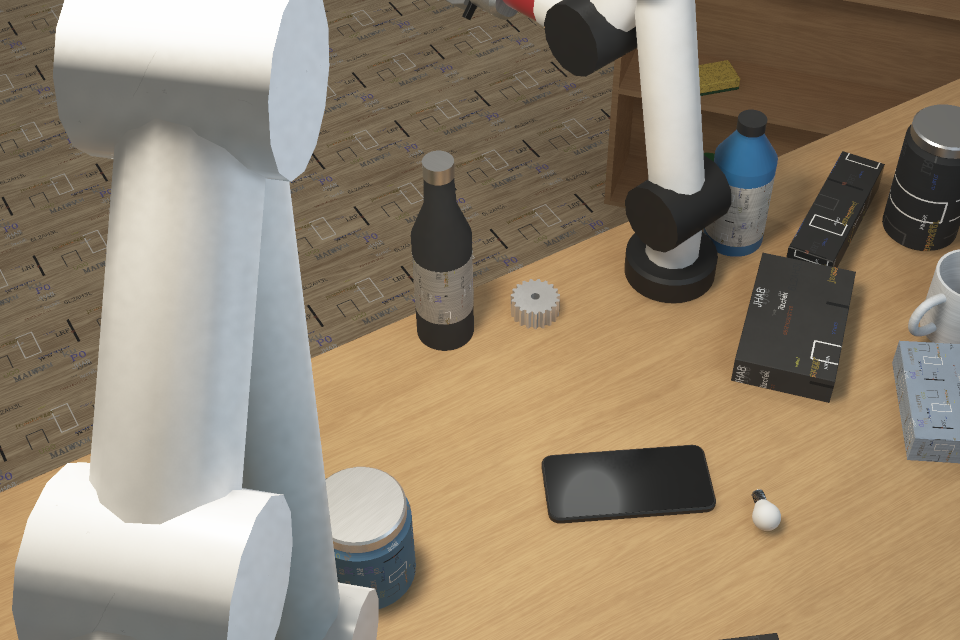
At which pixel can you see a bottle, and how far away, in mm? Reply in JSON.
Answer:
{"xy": [442, 260], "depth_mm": 1318}

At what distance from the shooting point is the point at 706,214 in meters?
1.389

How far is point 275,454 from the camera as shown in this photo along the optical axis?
80.2cm

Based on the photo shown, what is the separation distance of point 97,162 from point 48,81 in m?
0.344

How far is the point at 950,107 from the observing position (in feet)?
4.734

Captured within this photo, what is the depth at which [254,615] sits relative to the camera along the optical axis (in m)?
0.644

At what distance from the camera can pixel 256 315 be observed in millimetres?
725

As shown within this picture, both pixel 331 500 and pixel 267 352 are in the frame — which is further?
pixel 331 500

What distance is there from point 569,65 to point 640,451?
381mm

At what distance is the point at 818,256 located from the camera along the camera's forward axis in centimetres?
144.8

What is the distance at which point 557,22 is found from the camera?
4.298 feet

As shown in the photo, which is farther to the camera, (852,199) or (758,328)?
(852,199)

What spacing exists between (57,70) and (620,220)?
2313 mm

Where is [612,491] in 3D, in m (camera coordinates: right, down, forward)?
(0.124, 0.161, 1.279)

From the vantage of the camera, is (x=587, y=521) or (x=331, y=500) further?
(x=587, y=521)

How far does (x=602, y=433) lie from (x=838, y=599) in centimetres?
27.3

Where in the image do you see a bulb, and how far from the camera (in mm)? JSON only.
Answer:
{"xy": [764, 512], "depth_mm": 1241}

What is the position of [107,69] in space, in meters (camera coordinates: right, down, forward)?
(-0.168, -0.113, 0.616)

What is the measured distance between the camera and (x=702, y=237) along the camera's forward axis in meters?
1.475
